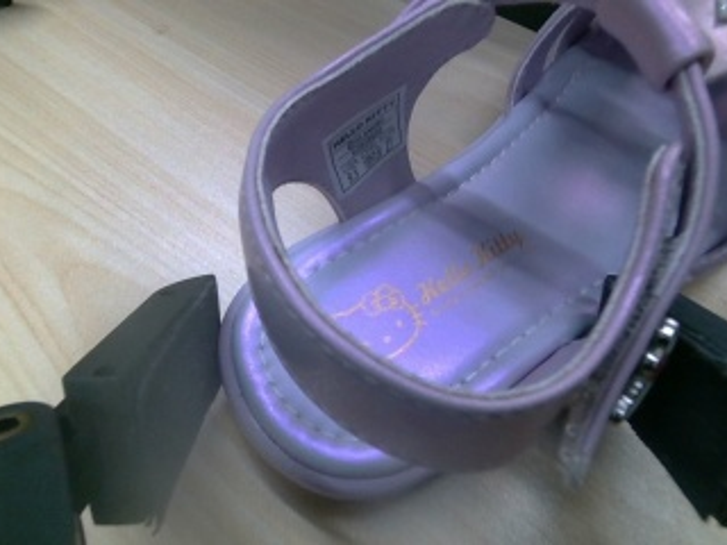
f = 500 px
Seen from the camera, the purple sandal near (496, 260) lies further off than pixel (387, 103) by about 1 inch.
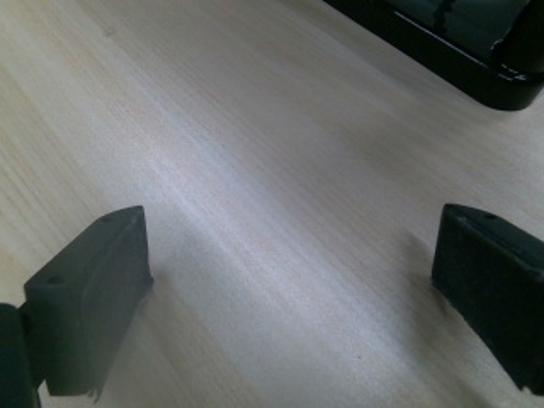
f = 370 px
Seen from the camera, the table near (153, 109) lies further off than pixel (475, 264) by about 2 inches.
